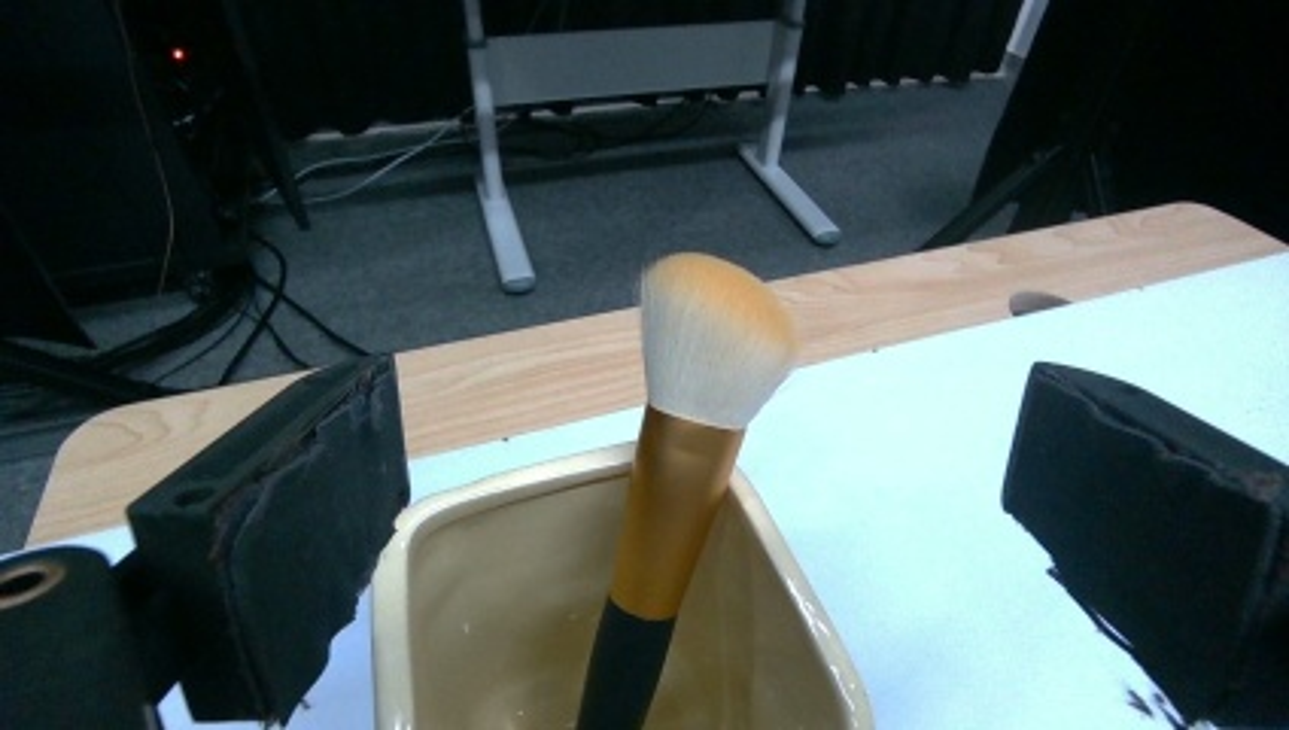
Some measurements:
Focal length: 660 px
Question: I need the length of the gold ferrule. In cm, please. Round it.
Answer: 4 centimetres

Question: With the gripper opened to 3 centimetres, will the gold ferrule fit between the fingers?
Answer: Yes

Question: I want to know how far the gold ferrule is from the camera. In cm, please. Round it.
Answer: 14 centimetres

